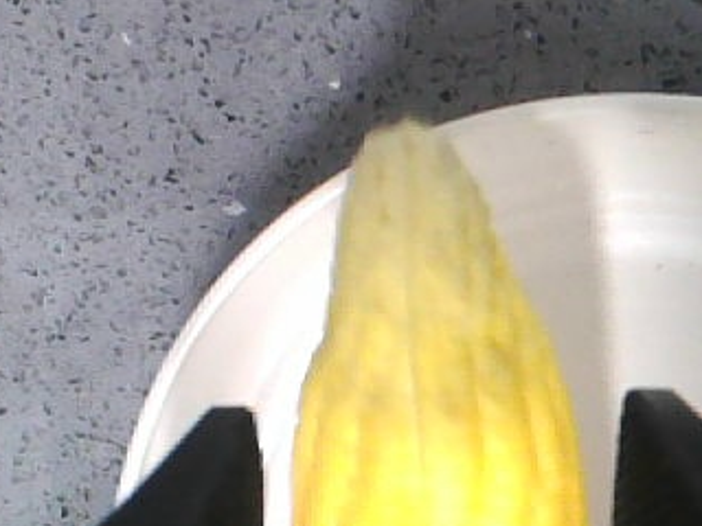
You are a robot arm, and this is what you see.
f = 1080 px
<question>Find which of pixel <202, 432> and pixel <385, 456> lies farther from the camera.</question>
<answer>pixel <385, 456></answer>
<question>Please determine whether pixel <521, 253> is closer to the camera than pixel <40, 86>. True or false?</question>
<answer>True</answer>
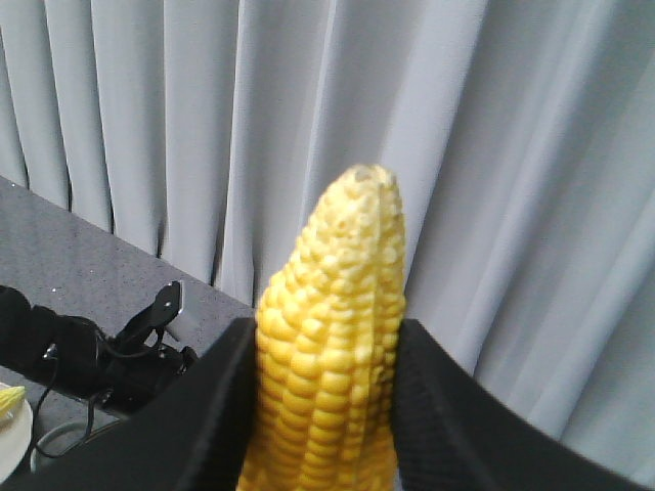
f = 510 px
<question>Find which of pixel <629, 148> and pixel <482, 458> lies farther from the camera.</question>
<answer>pixel <629, 148></answer>
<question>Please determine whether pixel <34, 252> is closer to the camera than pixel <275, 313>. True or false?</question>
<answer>False</answer>
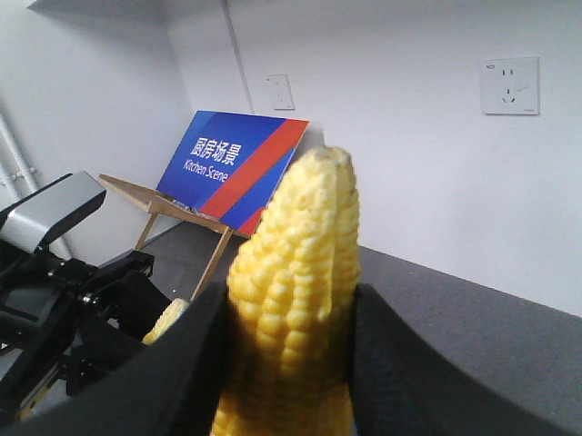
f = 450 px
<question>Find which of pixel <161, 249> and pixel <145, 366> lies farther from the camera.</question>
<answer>pixel <161, 249></answer>
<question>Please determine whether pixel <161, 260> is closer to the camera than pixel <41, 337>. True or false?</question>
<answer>False</answer>
